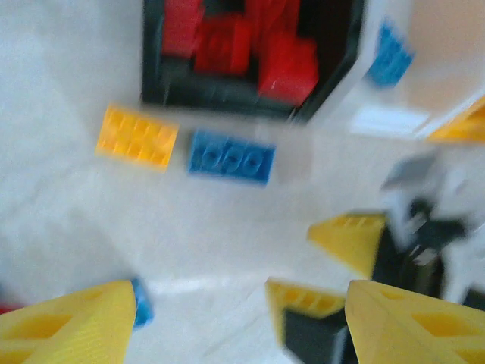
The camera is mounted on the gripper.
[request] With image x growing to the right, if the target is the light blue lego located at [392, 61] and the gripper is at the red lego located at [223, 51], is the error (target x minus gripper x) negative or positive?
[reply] positive
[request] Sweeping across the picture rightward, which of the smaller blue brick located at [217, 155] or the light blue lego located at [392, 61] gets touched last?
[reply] the light blue lego
